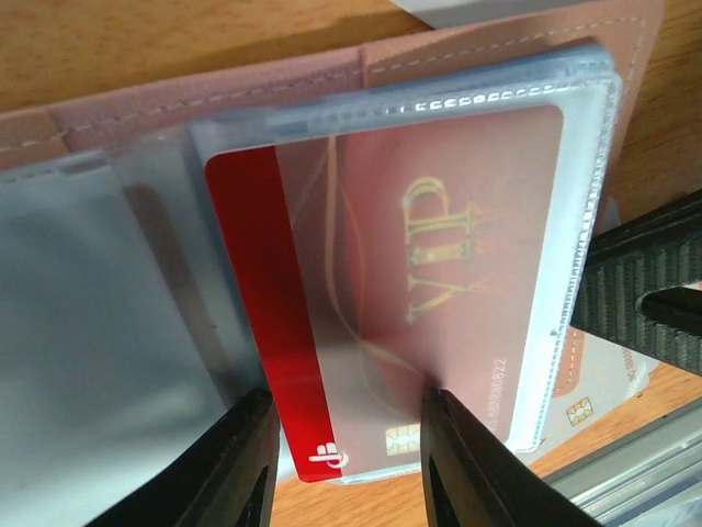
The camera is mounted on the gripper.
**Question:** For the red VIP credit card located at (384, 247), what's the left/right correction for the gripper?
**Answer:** Right by 0.006 m

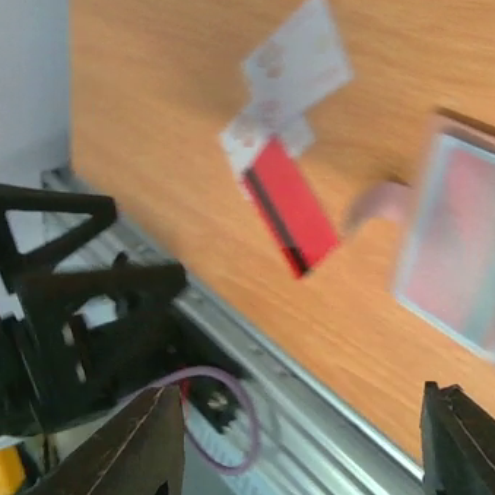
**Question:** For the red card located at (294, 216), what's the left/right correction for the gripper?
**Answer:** Left by 0.006 m

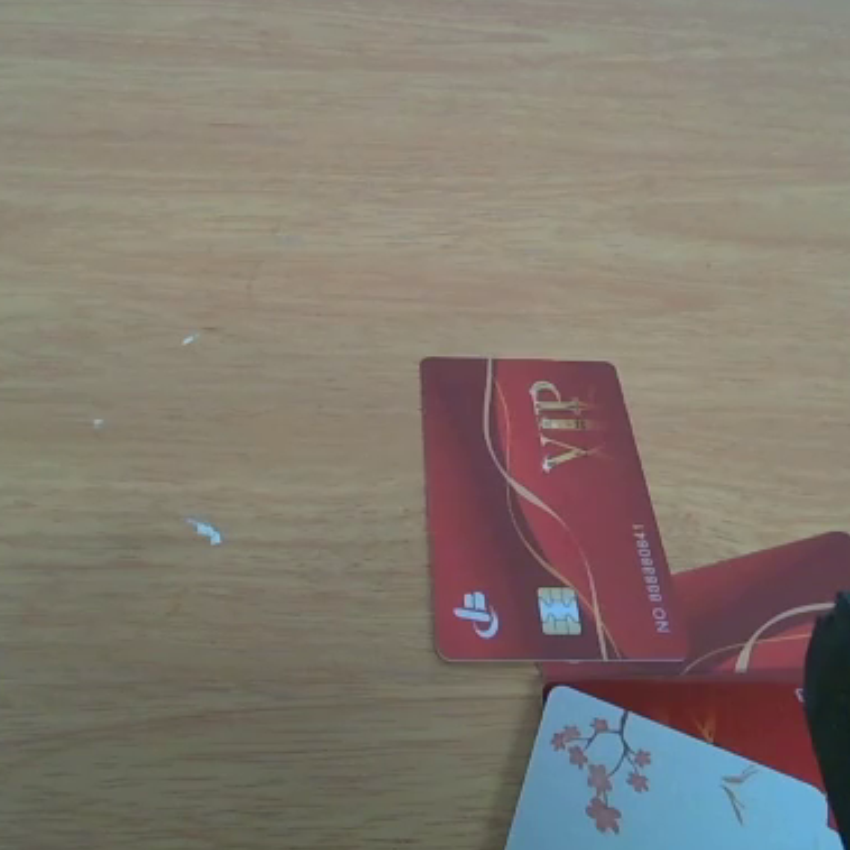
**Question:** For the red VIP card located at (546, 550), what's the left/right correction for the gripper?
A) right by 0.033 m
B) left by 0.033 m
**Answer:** A

